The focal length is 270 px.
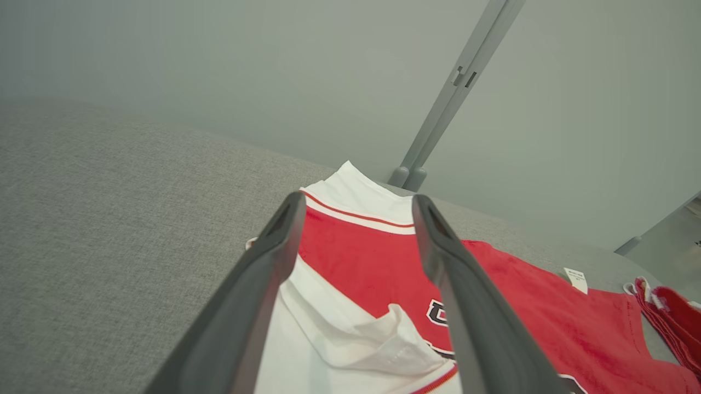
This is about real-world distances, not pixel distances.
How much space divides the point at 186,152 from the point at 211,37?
0.329m

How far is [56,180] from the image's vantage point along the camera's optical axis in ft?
0.619

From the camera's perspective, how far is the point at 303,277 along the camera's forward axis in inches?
6.95

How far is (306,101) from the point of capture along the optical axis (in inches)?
21.88

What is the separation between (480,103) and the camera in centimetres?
58.5

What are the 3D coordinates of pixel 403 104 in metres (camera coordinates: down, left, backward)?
(-0.180, -0.113, -0.572)

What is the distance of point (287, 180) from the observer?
0.923ft

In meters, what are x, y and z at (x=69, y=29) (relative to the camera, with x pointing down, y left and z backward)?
(-0.288, 0.510, -0.447)

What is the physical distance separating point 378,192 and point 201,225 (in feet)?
0.639

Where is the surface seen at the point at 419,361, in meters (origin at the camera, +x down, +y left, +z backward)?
(0.101, -0.039, -0.153)

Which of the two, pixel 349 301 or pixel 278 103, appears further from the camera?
pixel 278 103

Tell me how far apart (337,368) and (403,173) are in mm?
549

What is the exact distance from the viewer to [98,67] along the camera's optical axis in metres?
0.489

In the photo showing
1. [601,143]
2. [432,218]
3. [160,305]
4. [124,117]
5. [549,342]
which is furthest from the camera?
[601,143]

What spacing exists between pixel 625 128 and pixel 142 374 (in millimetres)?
975

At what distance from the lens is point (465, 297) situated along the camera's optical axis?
0.212 feet

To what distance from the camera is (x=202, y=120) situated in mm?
563

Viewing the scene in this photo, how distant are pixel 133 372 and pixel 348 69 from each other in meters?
0.523

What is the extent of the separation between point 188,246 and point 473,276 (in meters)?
0.187

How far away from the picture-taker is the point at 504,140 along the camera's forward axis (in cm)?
64.6

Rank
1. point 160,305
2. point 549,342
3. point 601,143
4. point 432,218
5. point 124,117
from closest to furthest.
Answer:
point 432,218
point 160,305
point 549,342
point 124,117
point 601,143

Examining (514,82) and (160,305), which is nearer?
(160,305)

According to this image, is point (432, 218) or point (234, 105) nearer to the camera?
point (432, 218)
